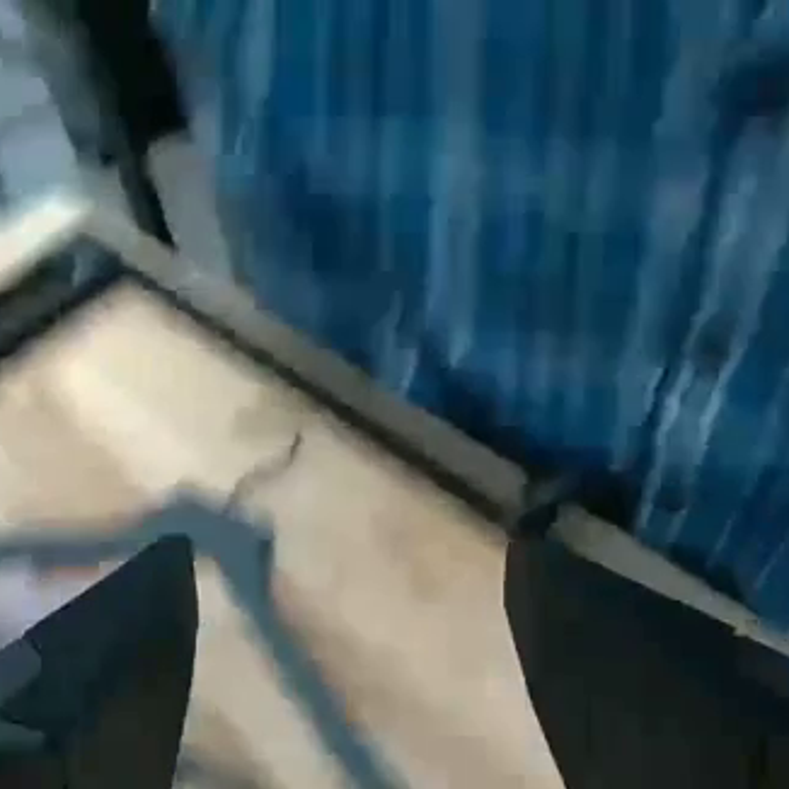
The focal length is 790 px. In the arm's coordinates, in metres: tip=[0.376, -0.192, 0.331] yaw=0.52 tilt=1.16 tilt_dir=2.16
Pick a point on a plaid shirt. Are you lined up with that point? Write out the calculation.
Plaid shirt: pixel (657, 226)
Where the gripper would land, going straight down: below the image
Gap right in the image: about 0.123 m
Gap up in the image: about 0.221 m
Image right, in the arm's axes = (cos(yaw), sin(yaw)) = (cos(0.52), sin(0.52)) = (0.868, 0.497)
Image up, in the arm's axes = (-sin(yaw), cos(yaw)) = (-0.497, 0.868)
Move = gap right * image right + gap up * image up = 0.123 * (0.868, 0.497) + 0.221 * (-0.497, 0.868) = (-0.003, 0.253) m
New position = tip + move = (0.376, -0.192) + (-0.003, 0.253) = (0.373, 0.061) m
Length of the move = sqrt((-0.003)^2 + 0.253^2) = 0.253 m
Lined up (within 0.02 m)? 0.253 >= 0.02, so no
